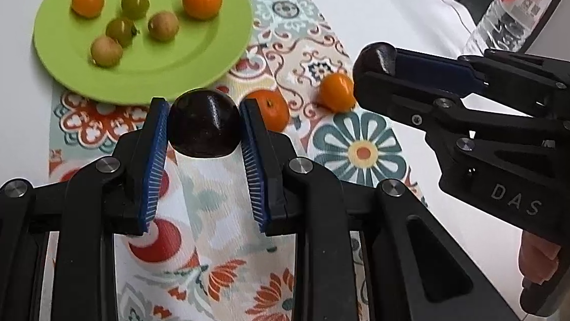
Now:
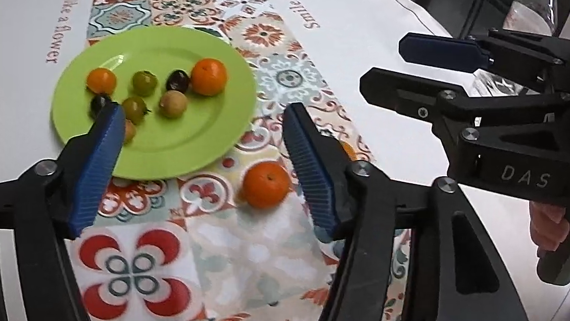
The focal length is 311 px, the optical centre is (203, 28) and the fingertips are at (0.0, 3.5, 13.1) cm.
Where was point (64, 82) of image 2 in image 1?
[48, 5]
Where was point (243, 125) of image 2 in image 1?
[238, 52]
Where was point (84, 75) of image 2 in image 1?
out of view
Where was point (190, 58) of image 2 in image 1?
out of view
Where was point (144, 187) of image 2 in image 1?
[130, 114]
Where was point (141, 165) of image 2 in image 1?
[128, 89]
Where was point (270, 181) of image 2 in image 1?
[269, 108]
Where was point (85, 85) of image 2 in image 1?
[69, 7]
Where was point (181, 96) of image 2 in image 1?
[172, 18]
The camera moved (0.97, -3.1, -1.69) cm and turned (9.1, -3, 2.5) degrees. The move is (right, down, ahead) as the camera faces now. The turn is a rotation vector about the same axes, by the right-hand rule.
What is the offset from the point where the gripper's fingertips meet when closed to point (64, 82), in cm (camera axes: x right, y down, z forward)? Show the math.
Match in image 1: (48, 5)
Lens distortion: too large to triangulate
Depth by eye ~ 32.5 cm
Right of the camera ~ -15.8 cm
Down from the camera ~ 6.2 cm
From the fingertips = (right, down, depth) - fingertips = (-15.8, 6.2, 32.5) - (0.0, 3.5, 13.1) = (-15.8, 2.7, 19.4) cm
Between the fingers? no
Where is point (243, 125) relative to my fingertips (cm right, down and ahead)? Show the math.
Match in image 1: (238, 52)
Lens distortion: too large to triangulate
Depth by eye ~ 27.9 cm
Right of the camera ~ 3.7 cm
Down from the camera ~ 9.1 cm
From the fingertips = (right, down, depth) - fingertips = (3.7, 9.1, 27.9) - (0.0, 3.5, 13.1) = (3.7, 5.6, 14.8) cm
Between the fingers? no
